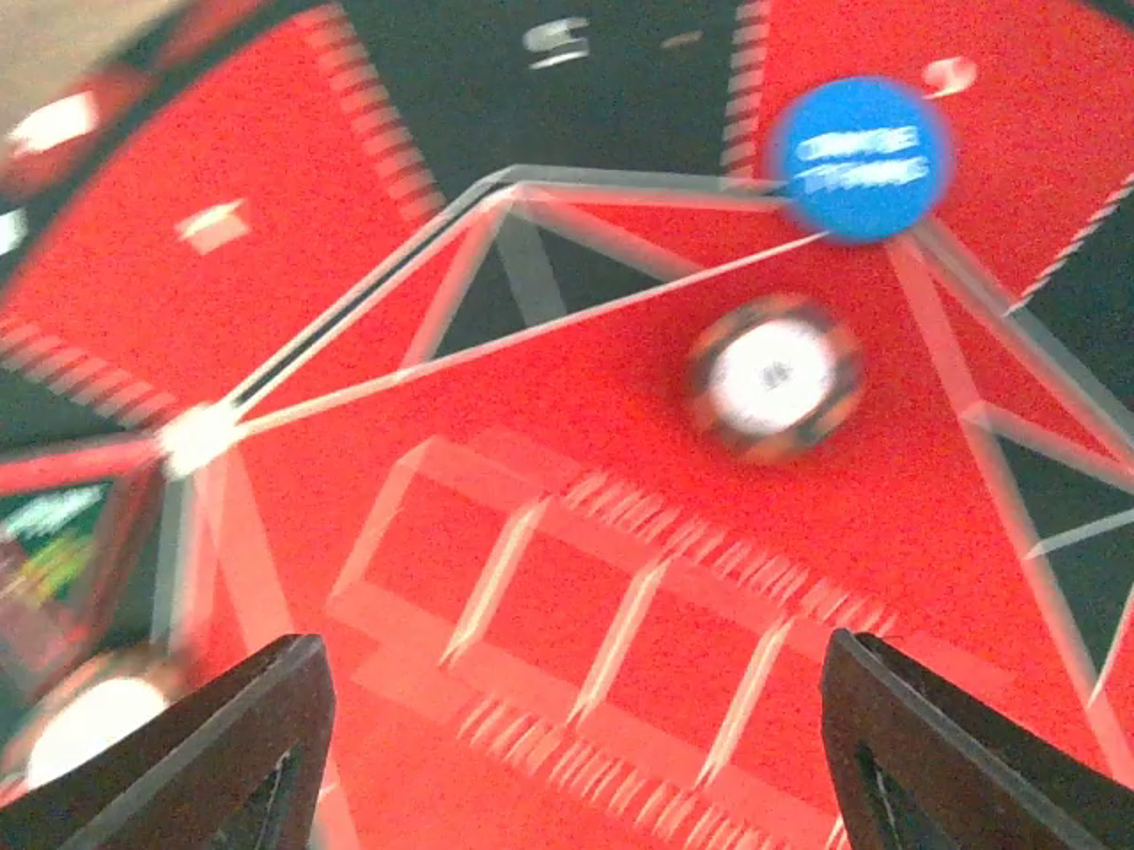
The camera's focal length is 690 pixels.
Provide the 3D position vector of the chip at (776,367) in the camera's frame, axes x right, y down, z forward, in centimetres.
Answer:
[5.4, -1.5, 17.4]
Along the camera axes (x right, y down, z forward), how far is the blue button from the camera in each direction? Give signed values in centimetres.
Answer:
[8.4, -7.8, 19.4]
